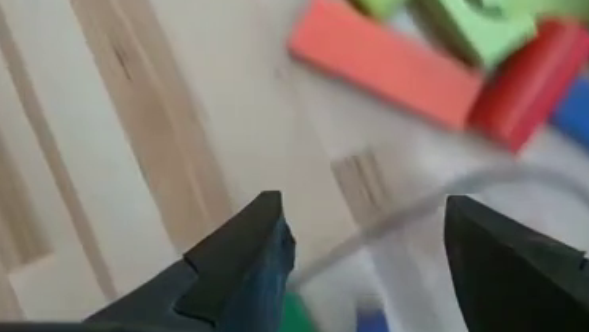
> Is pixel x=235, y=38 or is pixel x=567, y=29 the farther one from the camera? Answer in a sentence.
Checking pixel x=235, y=38 against pixel x=567, y=29, the farther from the camera turns out to be pixel x=235, y=38.
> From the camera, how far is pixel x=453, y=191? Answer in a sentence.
Along the camera's viewing axis, pixel x=453, y=191 is 25.2 centimeters out.
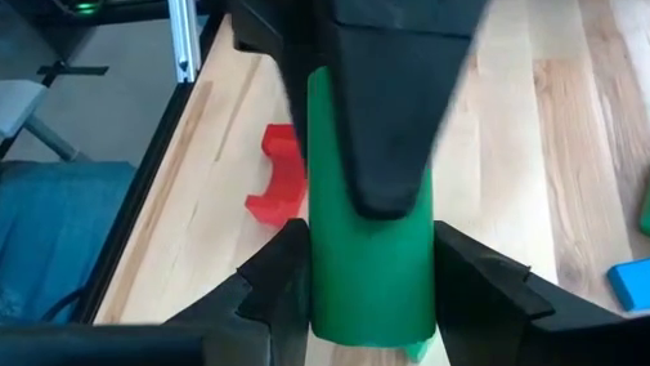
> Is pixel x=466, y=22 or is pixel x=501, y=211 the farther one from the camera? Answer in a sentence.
Checking pixel x=466, y=22 against pixel x=501, y=211, the farther from the camera turns out to be pixel x=501, y=211.
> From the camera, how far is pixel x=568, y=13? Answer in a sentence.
Along the camera's viewing axis, pixel x=568, y=13 is 35.7 centimeters out.
